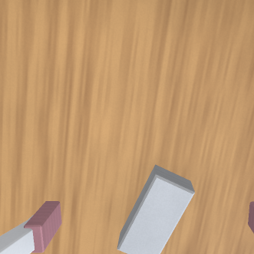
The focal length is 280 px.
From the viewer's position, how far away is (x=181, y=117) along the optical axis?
14.6cm

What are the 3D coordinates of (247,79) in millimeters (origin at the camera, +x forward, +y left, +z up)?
(140, -61, 24)

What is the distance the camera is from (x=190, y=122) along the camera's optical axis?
146 mm

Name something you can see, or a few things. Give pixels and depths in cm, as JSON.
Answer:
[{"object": "block", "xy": [155, 215], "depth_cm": 13.8}, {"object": "tray", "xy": [136, 99], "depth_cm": 14.7}]

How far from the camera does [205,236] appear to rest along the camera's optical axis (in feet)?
0.516

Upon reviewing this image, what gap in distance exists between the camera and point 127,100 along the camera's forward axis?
14.7cm

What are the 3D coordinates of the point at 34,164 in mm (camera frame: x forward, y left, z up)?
(158, 51, -21)

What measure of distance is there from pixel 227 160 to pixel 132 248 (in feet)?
0.228

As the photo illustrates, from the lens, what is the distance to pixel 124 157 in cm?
15.3

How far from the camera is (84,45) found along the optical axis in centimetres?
14.4

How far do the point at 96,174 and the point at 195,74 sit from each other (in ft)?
0.246

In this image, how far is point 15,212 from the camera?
164 millimetres

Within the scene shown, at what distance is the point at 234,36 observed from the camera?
0.137 metres

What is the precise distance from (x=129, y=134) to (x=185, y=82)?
1.57 inches

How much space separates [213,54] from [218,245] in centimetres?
10.8
